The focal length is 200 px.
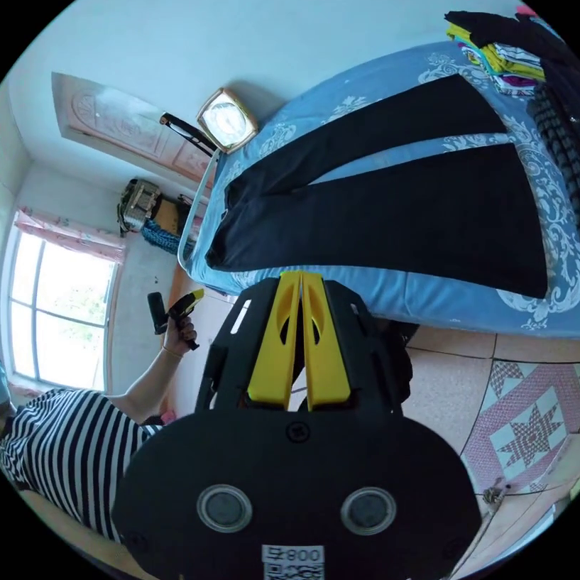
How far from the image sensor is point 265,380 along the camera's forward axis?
65 millimetres

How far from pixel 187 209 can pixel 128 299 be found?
1.742 meters

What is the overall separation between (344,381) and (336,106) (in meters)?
0.822

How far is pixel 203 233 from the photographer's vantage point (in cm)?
103.3

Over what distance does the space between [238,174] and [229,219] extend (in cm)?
33.5

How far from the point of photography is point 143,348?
2.796 meters

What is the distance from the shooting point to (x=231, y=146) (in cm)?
104.5

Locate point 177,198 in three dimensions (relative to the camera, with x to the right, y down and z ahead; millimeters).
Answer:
(-1472, -1152, 2169)

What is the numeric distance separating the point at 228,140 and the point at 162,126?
71.8 centimetres

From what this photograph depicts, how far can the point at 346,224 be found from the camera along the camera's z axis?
40.2 centimetres

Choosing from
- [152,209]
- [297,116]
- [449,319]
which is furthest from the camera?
[152,209]

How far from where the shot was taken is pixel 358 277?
36.1cm

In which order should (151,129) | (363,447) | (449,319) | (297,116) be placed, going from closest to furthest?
(363,447), (449,319), (297,116), (151,129)

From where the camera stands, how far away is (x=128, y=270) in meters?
2.491

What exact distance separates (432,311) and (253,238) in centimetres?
55.0

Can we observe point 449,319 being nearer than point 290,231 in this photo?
Yes

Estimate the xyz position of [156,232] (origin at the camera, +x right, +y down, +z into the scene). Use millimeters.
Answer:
(-1700, -699, 2136)

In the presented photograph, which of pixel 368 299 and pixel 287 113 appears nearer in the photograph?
pixel 368 299

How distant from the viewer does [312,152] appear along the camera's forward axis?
53.5 cm

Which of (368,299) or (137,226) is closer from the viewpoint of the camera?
(368,299)

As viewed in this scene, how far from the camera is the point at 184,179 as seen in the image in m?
1.862

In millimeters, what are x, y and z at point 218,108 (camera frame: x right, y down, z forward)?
(-426, -1018, 797)

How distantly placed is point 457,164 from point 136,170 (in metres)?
2.639
